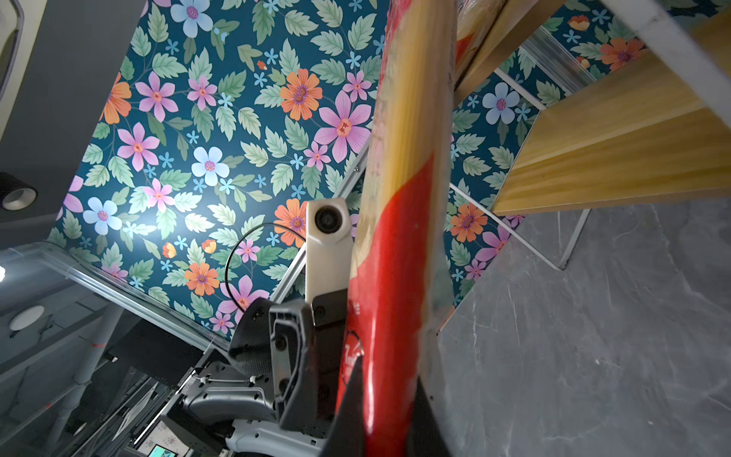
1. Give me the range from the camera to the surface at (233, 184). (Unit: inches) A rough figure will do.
25in
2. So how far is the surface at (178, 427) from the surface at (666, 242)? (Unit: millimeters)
682mm
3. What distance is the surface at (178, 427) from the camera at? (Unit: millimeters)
346mm
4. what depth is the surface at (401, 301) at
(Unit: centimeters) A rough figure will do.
7cm
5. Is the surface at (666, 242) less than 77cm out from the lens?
yes
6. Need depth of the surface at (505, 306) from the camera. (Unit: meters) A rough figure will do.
0.51m
